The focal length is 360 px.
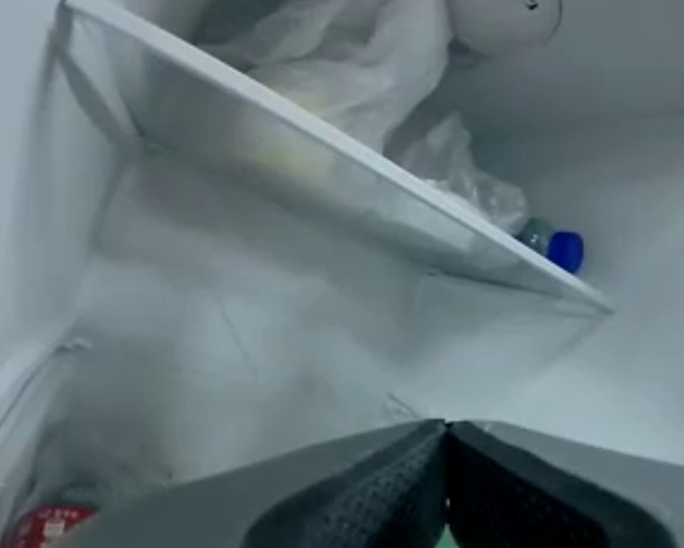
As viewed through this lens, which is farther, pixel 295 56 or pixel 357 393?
pixel 357 393

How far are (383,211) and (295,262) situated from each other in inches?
7.56

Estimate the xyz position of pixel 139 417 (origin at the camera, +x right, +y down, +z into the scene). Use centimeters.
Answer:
(-22.6, 15.4, 38.3)

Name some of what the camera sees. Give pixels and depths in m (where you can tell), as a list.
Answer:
- blue cap (563,252): 0.285 m
- red can (44,530)
- white bag (345,39): 0.240 m

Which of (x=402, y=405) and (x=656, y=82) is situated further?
(x=402, y=405)

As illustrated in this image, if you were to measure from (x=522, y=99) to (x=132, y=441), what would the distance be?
0.575 metres

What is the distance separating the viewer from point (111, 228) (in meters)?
0.354

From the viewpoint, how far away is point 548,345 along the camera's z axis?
318 millimetres

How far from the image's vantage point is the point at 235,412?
1.402 ft

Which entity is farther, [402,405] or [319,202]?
[402,405]

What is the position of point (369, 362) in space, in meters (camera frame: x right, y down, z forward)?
(0.035, 0.122, 0.495)

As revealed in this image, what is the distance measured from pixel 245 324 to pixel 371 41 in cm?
31.7

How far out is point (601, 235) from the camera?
0.955 feet

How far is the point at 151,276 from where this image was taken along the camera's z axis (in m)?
0.376

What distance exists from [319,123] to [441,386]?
38.0cm

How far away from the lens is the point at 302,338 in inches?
17.85

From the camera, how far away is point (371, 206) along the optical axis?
27.3 centimetres

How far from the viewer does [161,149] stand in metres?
0.353
